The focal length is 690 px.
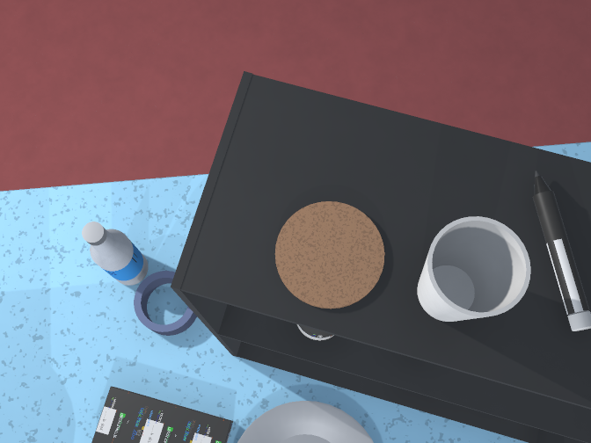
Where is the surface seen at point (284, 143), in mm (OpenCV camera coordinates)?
(-9, -65, 584)

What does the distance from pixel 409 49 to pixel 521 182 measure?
5.041 feet

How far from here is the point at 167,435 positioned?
1.057 meters

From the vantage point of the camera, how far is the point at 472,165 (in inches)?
22.81

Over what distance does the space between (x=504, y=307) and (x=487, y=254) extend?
0.063 metres

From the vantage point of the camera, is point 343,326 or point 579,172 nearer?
point 343,326

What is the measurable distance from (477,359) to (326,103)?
24.3cm

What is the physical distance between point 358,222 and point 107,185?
2.466 ft

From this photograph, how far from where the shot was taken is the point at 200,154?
1.937m

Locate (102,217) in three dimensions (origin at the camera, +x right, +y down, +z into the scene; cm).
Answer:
(-33.2, -0.7, 119.1)

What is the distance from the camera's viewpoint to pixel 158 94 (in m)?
1.987

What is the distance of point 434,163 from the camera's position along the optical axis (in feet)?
1.903

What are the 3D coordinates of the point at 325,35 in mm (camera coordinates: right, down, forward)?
(89, -547, 2043)

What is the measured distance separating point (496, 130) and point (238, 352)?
1.166 m

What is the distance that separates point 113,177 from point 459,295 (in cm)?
152.2

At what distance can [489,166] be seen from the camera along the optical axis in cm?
57.9

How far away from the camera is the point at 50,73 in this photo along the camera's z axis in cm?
200.4

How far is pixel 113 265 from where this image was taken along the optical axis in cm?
102.4

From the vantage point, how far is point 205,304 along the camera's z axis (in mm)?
687
